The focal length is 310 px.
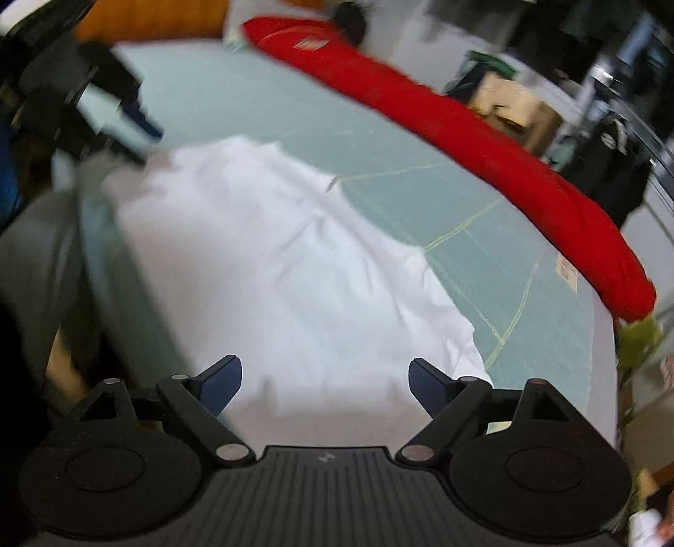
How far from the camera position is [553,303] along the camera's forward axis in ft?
1.515

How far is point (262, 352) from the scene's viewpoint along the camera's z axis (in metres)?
0.232

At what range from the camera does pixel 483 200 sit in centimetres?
61.6

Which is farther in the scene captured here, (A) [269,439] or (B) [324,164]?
(B) [324,164]

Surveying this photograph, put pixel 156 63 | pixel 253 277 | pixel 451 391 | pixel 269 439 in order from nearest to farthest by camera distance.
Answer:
pixel 451 391
pixel 269 439
pixel 253 277
pixel 156 63

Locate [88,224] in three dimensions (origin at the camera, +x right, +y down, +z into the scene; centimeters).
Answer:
(-24.0, -6.8, 24.3)

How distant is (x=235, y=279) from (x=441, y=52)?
278.3 centimetres

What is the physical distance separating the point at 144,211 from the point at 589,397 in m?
0.644

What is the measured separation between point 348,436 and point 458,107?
1.038m

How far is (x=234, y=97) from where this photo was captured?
21.32 inches

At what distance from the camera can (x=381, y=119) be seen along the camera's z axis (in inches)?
29.58

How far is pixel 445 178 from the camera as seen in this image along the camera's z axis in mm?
608

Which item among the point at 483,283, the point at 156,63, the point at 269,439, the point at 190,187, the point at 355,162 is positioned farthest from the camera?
the point at 156,63

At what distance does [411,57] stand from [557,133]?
57.05 inches

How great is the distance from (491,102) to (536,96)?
11.61 inches

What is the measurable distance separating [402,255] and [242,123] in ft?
1.145

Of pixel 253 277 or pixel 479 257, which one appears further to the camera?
pixel 479 257

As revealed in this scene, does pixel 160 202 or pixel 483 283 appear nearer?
pixel 160 202

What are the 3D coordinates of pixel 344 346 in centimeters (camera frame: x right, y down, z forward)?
(1.3, 4.4, 25.4)

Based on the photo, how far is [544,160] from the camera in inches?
60.32

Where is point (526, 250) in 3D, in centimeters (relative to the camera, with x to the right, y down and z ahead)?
(39.9, -8.6, 54.6)

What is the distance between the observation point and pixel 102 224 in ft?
0.815

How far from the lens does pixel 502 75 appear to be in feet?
4.325
